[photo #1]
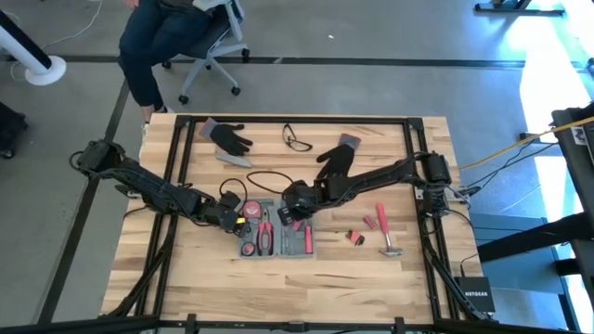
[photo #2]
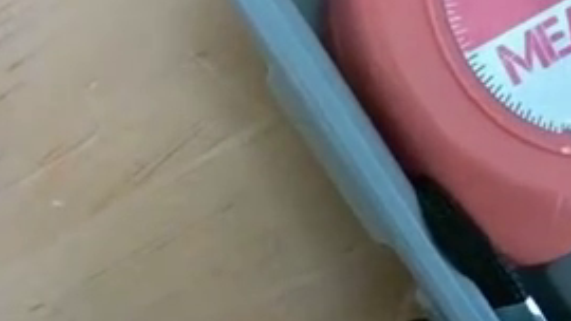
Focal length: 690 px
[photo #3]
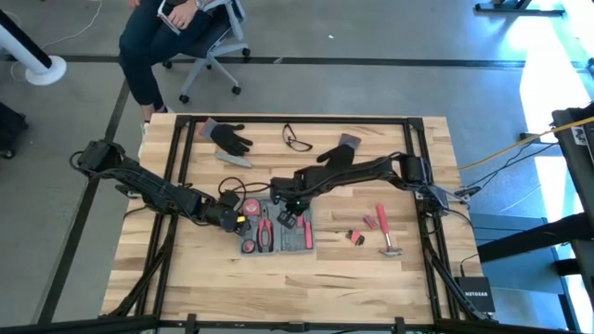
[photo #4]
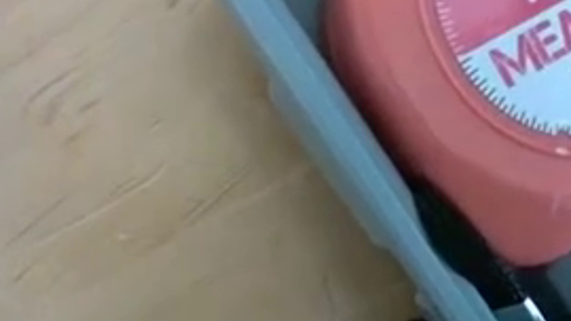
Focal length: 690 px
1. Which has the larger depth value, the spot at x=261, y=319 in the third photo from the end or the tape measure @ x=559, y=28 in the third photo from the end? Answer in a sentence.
The spot at x=261, y=319 in the third photo from the end is the more distant one.
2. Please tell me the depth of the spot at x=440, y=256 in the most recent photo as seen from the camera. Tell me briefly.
I'd say 8.7 cm.
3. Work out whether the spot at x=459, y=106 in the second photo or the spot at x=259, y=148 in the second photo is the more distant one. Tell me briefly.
Probably the spot at x=259, y=148 in the second photo.
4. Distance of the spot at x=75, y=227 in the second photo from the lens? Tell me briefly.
Approximately 10.1 cm.
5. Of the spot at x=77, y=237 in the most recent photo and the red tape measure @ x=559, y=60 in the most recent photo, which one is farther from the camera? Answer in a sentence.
I'd go with the spot at x=77, y=237 in the most recent photo.
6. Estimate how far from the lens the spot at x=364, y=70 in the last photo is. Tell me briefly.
It's 8.5 cm away.
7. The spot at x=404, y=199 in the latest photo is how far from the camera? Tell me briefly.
8.6 cm from the camera.
